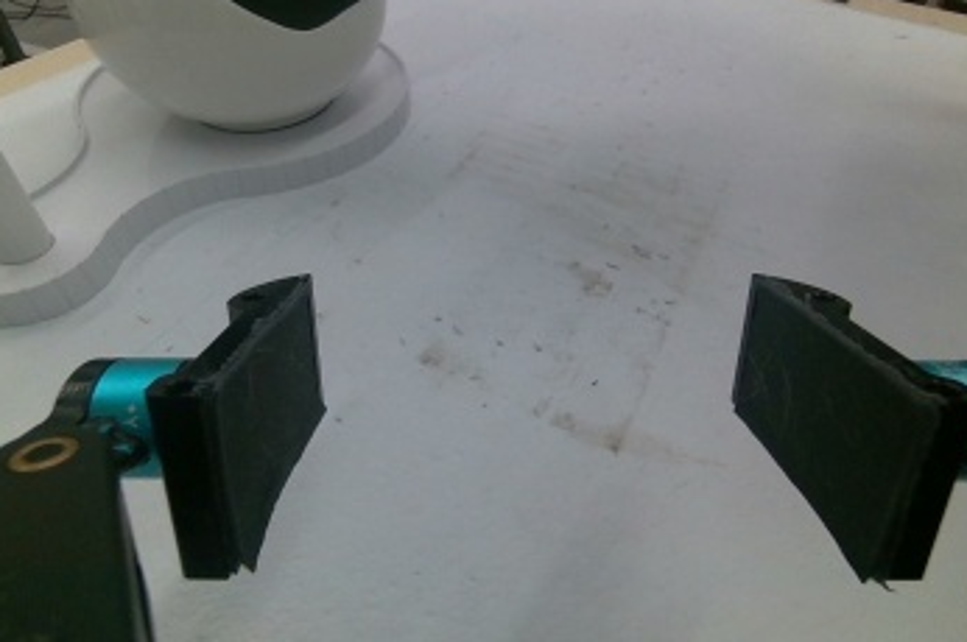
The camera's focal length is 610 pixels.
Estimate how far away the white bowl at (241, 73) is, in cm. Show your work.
Actual size ≈ 11.2 cm
Opposite edges: (93, 48), (367, 59)
Apparent size = sqrt((367 - 93)^2 + (59 - 48)^2) = 274 px
Depth = focal length * actual size / apparent size = 610 * 11.2 / 274 = 24.9 cm
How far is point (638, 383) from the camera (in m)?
0.214
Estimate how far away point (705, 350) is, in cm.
22.6
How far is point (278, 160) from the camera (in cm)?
27.6
